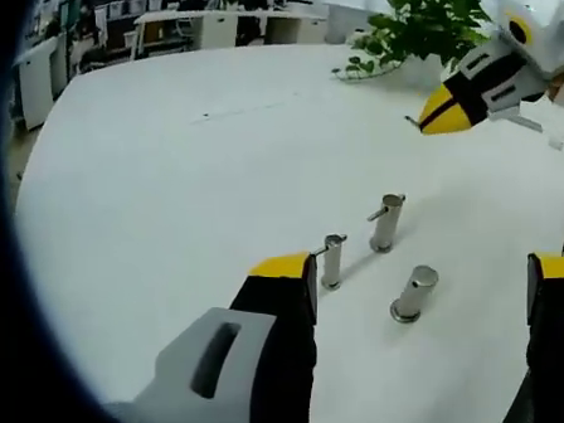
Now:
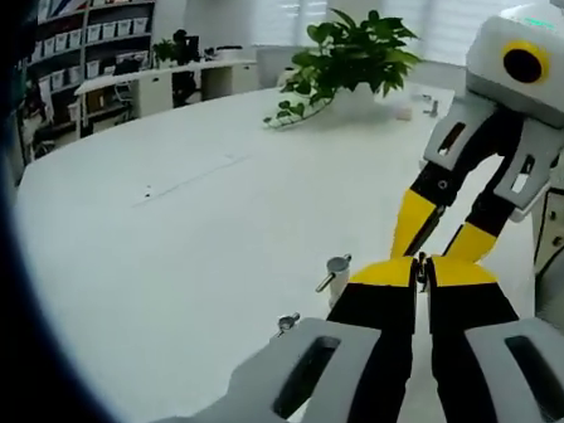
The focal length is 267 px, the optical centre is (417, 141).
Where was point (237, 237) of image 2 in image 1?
[293, 165]
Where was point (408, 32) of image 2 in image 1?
[484, 14]
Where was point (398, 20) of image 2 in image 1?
[476, 2]
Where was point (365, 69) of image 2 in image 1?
[438, 43]
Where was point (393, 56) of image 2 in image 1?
[466, 34]
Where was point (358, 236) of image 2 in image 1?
[409, 186]
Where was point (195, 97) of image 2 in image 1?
[258, 42]
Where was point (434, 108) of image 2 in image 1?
hidden
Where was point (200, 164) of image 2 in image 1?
[265, 98]
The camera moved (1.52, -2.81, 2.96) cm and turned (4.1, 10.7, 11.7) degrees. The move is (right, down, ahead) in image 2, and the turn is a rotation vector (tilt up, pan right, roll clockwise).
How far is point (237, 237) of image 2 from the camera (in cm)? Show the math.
Match in image 1: (293, 165)
Lens distortion: too large to triangulate
Depth ≈ 27.4 cm
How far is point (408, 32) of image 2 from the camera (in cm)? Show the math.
Match in image 1: (484, 14)
Lens distortion: too large to triangulate
Depth ≈ 76.8 cm
